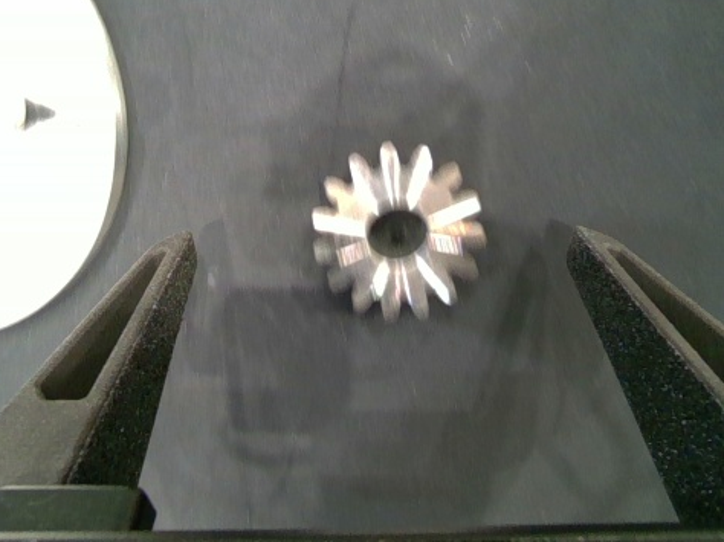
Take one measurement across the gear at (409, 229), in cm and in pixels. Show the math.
Physical size ≈ 4.3 cm
Edges: (320, 237), (479, 224)
Size in pixels = √((479 − 320)² + (237 − 224)²) = 160 px
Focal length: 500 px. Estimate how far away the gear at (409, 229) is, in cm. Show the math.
Depth = focal length × physical size / size in pixels = 500 × 4.3 / 160 = 13.4 cm
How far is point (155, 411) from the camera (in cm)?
9.8
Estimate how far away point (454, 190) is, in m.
0.140
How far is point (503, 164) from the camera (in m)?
0.137
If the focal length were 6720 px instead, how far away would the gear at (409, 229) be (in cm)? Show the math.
Depth = focal length × physical size / size in pixels = 6720 × 4.3 / 160 = 180.6 cm
